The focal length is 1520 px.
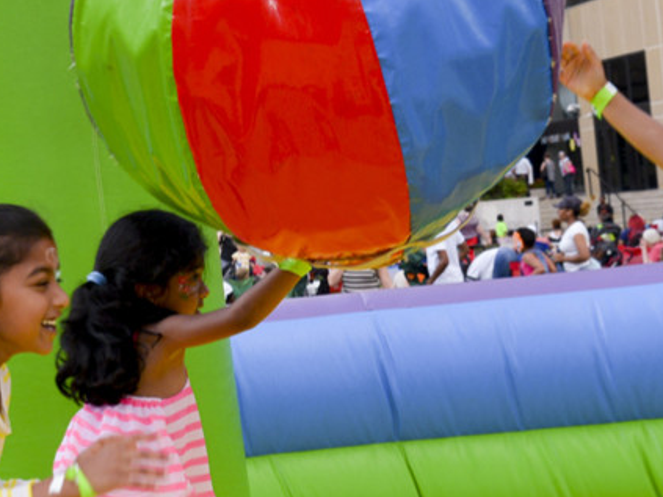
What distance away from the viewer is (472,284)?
4.78 metres

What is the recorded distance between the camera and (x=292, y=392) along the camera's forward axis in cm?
435

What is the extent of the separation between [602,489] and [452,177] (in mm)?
2480

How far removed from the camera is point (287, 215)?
2.09 m

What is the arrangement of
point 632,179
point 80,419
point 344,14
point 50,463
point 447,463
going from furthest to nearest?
point 632,179, point 447,463, point 50,463, point 80,419, point 344,14

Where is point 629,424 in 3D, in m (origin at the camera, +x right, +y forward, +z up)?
(0.86, 4.42, -0.51)

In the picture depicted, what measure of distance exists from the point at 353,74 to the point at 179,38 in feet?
0.78

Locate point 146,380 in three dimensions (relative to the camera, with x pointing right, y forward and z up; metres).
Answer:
(-0.34, 2.74, -0.24)

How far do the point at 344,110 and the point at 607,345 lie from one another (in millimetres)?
2577

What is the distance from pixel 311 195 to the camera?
2.05m

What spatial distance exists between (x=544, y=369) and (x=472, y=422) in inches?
10.2

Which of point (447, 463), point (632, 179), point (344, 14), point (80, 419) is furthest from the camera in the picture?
point (632, 179)

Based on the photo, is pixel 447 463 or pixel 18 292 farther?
pixel 447 463

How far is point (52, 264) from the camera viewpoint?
2.25 meters

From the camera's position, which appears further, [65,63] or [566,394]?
[566,394]

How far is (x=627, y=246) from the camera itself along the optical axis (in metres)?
14.4

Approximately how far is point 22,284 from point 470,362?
2.37 metres

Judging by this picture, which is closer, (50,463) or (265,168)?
(265,168)

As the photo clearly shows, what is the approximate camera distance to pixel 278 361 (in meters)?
4.38

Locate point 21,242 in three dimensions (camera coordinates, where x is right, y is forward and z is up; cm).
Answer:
(-46, 222, 1)

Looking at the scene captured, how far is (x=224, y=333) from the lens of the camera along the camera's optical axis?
265 centimetres

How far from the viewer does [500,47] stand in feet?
6.62

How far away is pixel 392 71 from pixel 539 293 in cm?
274
